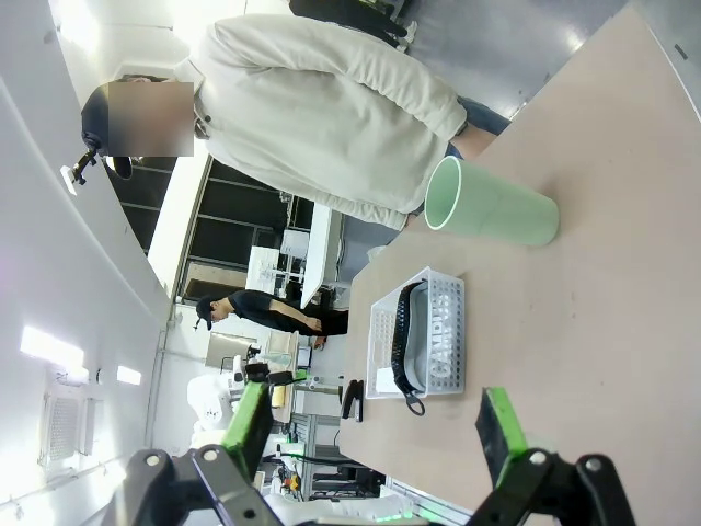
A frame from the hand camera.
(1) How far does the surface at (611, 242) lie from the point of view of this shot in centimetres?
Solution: 36.3 centimeters
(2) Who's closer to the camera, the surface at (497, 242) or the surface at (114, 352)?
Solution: the surface at (497, 242)
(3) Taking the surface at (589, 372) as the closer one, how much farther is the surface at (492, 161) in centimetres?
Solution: 26.2 centimeters
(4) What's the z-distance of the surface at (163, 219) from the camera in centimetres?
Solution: 510.2 centimeters
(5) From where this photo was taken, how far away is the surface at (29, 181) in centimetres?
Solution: 195.5 centimeters
